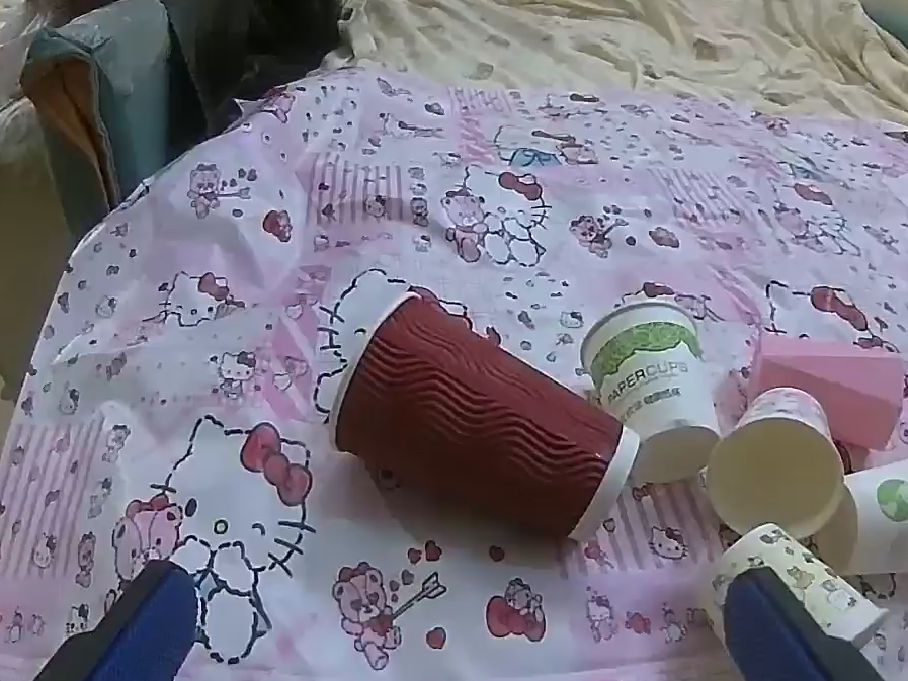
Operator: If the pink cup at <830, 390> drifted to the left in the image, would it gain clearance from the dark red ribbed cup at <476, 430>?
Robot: No.
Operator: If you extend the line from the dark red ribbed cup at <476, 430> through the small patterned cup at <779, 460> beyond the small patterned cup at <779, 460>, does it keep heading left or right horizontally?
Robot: Right.
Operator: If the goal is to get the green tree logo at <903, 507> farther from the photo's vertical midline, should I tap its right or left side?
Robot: Left.
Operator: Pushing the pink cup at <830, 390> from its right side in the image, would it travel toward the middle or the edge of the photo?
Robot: The middle.
